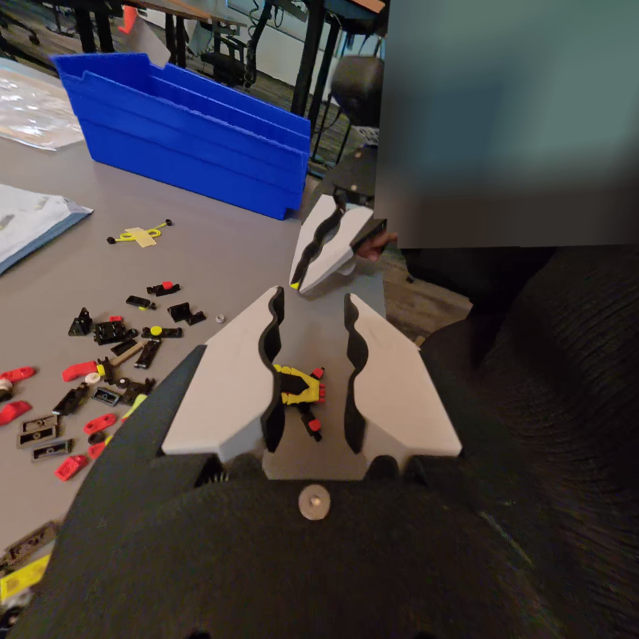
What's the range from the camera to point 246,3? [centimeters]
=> That's 407.0 centimeters.
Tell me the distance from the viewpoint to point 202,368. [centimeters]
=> Roughly 8.5 centimeters.
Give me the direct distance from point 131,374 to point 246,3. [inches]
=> Approximately 246.9 inches.
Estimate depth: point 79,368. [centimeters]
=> Its depth is about 18.0 centimeters.
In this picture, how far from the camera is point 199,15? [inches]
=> Around 103.0 inches.
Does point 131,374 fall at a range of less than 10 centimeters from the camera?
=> no
